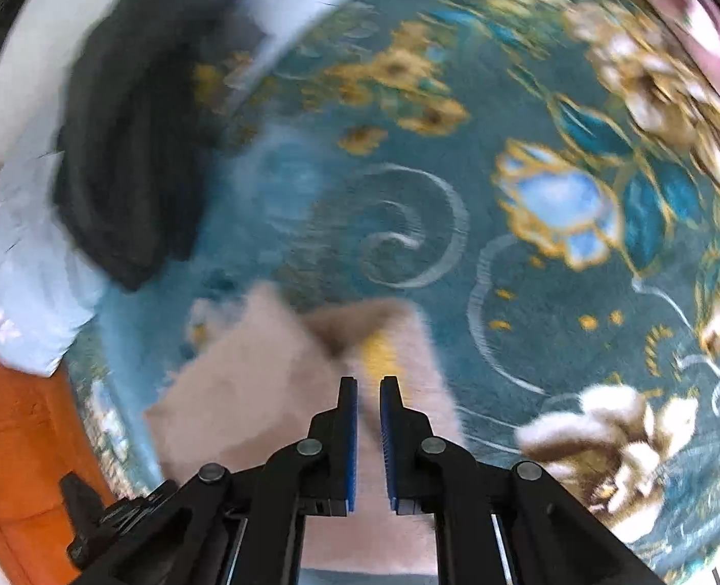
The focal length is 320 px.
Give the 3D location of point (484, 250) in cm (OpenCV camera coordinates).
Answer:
(7.3, -2.5, 17.3)

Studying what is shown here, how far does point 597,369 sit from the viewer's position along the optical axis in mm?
142

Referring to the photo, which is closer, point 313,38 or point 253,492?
point 253,492

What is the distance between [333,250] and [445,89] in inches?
5.50

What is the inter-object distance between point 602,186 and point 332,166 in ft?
0.60

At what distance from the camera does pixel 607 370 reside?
0.454ft

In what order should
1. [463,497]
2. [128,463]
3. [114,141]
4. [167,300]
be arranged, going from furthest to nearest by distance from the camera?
[128,463]
[167,300]
[114,141]
[463,497]

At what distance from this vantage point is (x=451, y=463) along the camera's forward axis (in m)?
0.07

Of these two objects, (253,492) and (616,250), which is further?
(616,250)

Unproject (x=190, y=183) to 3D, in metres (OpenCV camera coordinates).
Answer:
(-0.162, -0.106, 0.256)

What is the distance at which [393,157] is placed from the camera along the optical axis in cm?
19.6

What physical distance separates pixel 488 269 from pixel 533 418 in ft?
0.32

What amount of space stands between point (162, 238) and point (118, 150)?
0.10m

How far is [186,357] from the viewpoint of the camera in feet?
1.03

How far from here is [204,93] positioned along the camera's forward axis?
8.95 inches

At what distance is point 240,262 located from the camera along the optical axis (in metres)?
0.26

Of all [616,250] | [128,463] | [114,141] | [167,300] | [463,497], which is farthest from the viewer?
[128,463]

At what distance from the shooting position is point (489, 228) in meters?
0.17

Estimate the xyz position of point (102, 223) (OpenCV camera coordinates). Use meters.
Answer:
(-0.273, -0.076, 0.243)

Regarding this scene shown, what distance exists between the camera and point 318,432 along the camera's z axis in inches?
3.32

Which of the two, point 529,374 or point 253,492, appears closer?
point 253,492

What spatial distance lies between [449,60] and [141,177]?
27.3 centimetres

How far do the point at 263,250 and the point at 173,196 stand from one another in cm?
11.4
